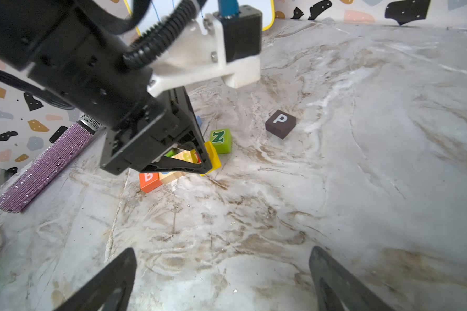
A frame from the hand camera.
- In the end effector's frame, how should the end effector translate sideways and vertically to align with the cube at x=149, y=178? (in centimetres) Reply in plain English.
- The gripper should go 10.8 cm left and 5.2 cm down.
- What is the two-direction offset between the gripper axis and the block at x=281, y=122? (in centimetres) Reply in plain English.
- Just 7.7 cm right and 2.0 cm up.
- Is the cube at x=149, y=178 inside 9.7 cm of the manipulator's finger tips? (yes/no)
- no
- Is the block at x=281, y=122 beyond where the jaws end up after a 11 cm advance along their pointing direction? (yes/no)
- yes
